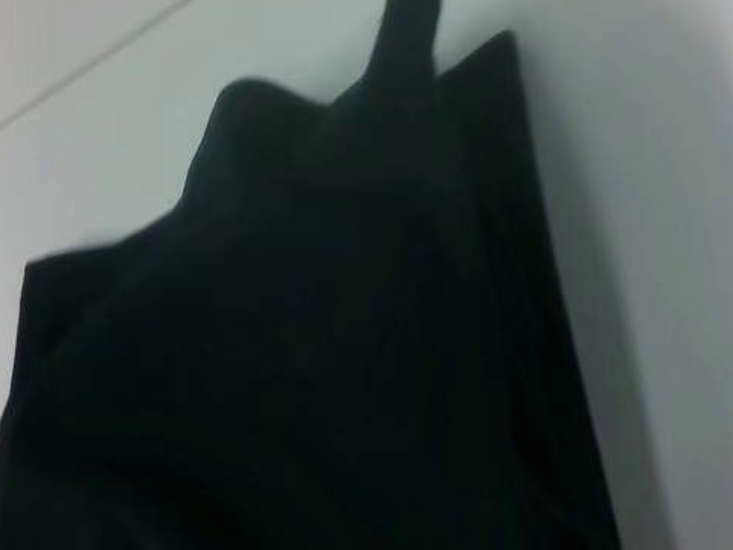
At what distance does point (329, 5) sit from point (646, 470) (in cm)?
20.2

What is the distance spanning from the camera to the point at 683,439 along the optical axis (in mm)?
220

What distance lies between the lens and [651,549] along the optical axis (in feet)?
0.724

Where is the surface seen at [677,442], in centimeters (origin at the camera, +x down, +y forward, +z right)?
(4.0, 22.0, 7.4)

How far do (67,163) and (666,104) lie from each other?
29.2cm

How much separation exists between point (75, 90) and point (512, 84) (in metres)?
0.255

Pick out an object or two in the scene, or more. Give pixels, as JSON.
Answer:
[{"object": "shirt", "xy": [297, 407]}]

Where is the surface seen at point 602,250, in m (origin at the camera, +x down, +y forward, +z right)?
(-0.006, 0.242, 0.062)

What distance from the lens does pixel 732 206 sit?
0.728 ft

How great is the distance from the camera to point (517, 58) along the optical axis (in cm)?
27.4

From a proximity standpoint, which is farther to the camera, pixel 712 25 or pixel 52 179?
pixel 52 179

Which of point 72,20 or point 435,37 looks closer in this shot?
point 435,37

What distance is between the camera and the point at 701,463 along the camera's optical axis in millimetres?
216

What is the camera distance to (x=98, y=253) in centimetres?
39.3

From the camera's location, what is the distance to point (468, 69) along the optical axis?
283mm

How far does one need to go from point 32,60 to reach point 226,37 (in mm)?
159

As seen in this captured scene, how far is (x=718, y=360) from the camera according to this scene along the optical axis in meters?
0.217

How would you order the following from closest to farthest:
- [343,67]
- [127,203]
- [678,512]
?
[678,512]
[343,67]
[127,203]
